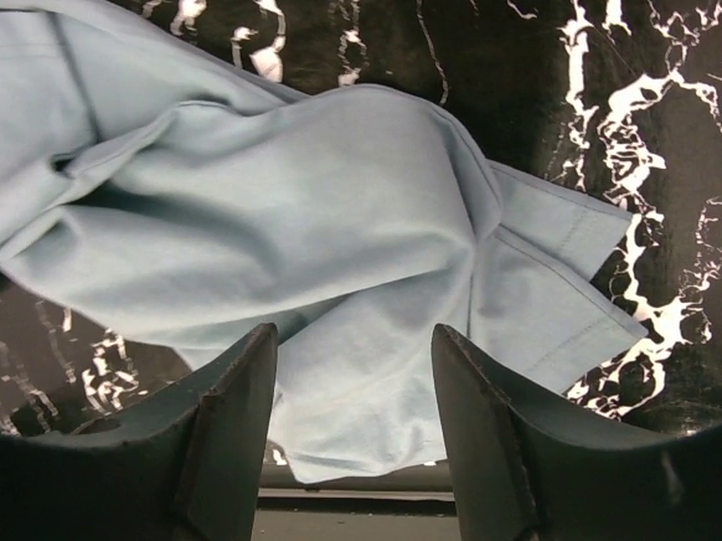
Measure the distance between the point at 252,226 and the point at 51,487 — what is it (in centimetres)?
21.4

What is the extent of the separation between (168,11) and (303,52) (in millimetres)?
74

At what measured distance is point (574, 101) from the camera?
0.22 meters

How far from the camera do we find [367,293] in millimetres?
232

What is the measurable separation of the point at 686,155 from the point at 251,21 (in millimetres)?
215

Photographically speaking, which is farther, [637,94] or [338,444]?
[338,444]

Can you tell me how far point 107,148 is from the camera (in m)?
0.25

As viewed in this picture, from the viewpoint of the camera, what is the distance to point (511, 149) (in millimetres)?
235

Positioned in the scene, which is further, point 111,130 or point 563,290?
point 111,130

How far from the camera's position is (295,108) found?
0.727ft

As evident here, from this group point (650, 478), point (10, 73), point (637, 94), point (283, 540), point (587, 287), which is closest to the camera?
point (650, 478)

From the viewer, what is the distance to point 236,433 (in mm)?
102

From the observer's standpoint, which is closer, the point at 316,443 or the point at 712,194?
the point at 712,194

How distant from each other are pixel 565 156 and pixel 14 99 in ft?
0.98

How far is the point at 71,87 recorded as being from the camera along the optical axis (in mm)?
262

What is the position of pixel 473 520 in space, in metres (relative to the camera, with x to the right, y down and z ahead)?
(0.024, 0.053, 0.101)

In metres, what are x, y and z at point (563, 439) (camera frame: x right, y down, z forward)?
(0.027, 0.023, 0.065)

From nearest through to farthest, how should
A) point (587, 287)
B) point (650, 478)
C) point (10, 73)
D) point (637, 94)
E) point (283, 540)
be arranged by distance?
point (650, 478) → point (637, 94) → point (587, 287) → point (10, 73) → point (283, 540)

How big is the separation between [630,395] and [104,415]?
1.174 ft

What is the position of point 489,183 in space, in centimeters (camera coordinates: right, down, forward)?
(5.9, -4.0, 22.2)

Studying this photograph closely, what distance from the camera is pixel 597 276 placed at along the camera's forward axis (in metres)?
0.25

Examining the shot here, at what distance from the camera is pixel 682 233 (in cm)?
23.3

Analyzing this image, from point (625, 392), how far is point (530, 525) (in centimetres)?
23.8
